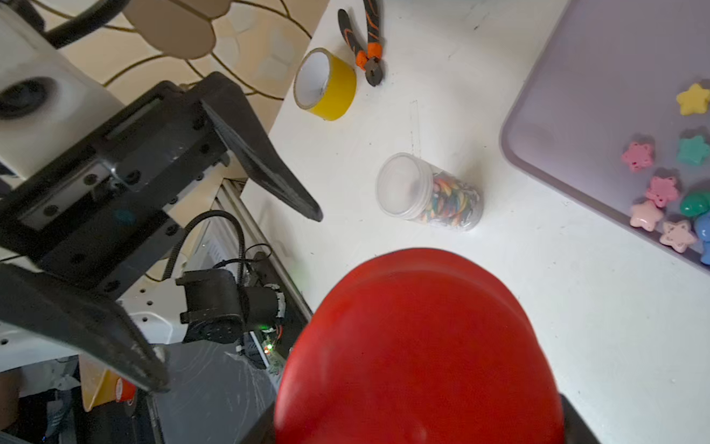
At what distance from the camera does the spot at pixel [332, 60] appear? about 53cm
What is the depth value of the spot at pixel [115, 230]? about 23cm
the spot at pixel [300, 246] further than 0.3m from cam yes
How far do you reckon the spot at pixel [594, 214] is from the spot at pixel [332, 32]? about 49cm
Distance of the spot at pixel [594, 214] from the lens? about 30cm
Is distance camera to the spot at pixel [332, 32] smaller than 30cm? no
